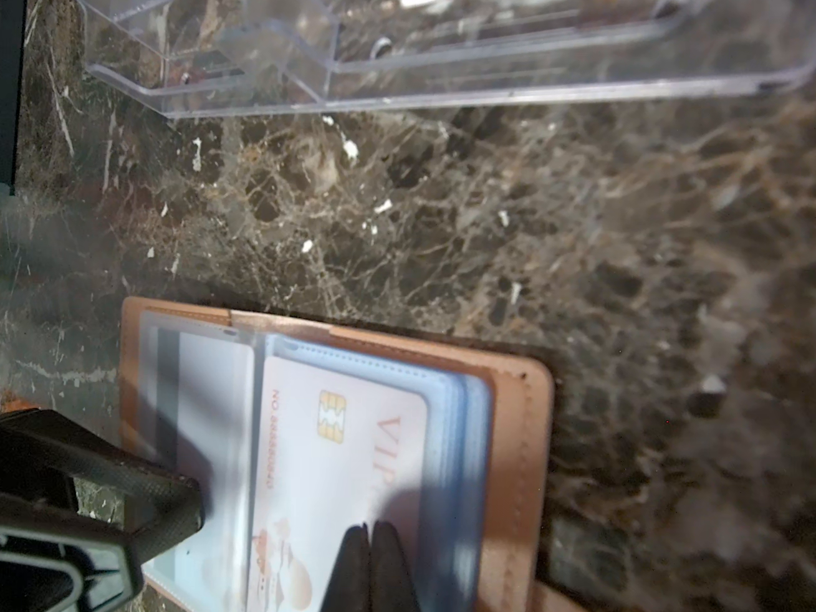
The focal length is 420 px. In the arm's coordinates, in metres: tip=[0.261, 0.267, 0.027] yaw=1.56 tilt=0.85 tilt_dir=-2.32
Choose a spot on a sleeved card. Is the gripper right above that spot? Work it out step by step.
Sleeved card: pixel (335, 437)
Where the gripper would land: (399, 523)
Gap right in the picture: about -0.012 m
Gap up in the picture: about 0.021 m
Picture right, in the arm's axes = (cos(yaw), sin(yaw)) = (cos(1.56), sin(1.56)) = (0.011, 1.000)
Picture up, in the arm's axes = (-sin(yaw), cos(yaw)) = (-1.000, 0.011)
Move = gap right * picture right + gap up * picture up = -0.012 * (0.011, 1.000) + 0.021 * (-1.000, 0.011) = (-0.021, -0.012) m
Target = tip + move = (0.261, 0.267) + (-0.021, -0.012) = (0.240, 0.255) m
Distance to move = sqrt((-0.021)^2 + (-0.012)^2) = 0.024 m
Lined up (within 0.02 m)? 0.024 >= 0.02, so no
